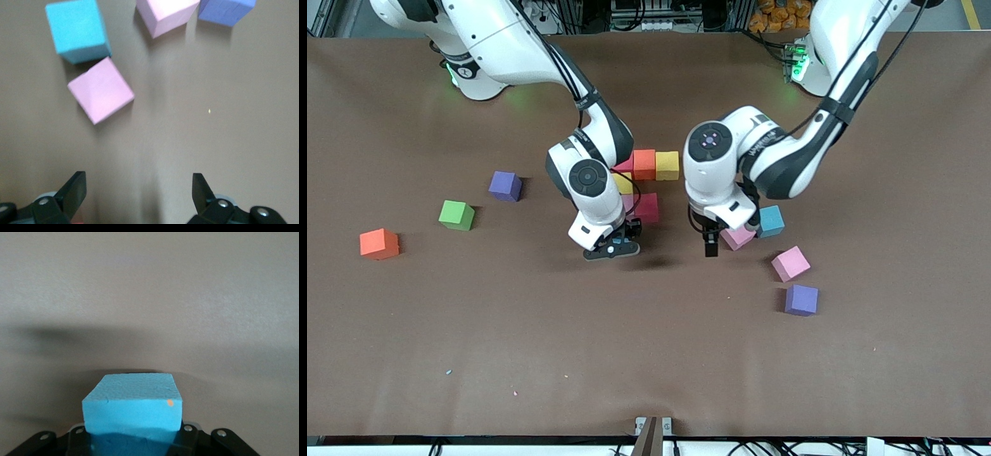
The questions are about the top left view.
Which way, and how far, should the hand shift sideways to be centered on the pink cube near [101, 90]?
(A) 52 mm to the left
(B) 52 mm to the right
A

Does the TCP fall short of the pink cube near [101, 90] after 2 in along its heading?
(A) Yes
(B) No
A

